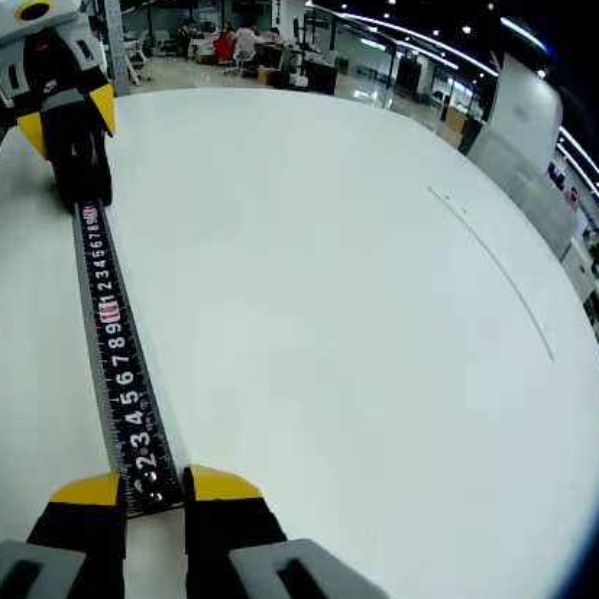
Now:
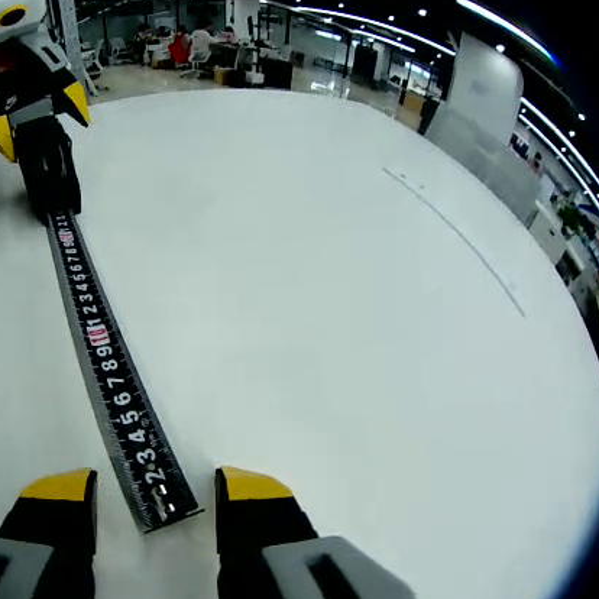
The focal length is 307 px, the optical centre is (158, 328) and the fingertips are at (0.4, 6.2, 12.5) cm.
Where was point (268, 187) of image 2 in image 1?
[308, 195]
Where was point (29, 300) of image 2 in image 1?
[48, 291]
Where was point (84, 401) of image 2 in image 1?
[87, 381]
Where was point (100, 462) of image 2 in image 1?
[96, 446]
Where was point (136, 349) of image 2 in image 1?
[147, 332]
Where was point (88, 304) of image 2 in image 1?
[104, 281]
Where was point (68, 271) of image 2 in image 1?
[88, 254]
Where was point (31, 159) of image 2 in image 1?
[60, 146]
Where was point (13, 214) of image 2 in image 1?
[41, 201]
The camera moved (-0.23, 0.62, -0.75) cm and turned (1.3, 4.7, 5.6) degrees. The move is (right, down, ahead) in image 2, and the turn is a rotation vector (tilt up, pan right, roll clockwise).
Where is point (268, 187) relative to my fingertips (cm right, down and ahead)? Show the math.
Match in image 1: (308, 195)
Lens distortion: too large to triangulate
Depth: about 26.8 cm
Right of the camera: about 10.9 cm
Down from the camera: about -14.0 cm
From the fingertips = (right, down, depth) - fingertips = (10.9, -14.0, 26.8) - (0.4, 6.2, 12.5) = (10.5, -20.2, 14.3) cm
If I closed now, would that point be between the fingertips? no
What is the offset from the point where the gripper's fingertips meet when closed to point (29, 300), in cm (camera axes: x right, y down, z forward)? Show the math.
Match in image 1: (48, 291)
Lens distortion: too large to triangulate
Depth: about 19.8 cm
Right of the camera: about -8.9 cm
Down from the camera: about -1.9 cm
From the fingertips = (right, down, depth) - fingertips = (-8.9, -1.9, 19.8) - (0.4, 6.2, 12.5) = (-9.3, -8.1, 7.3) cm
If I closed now, would that point be between the fingertips? no
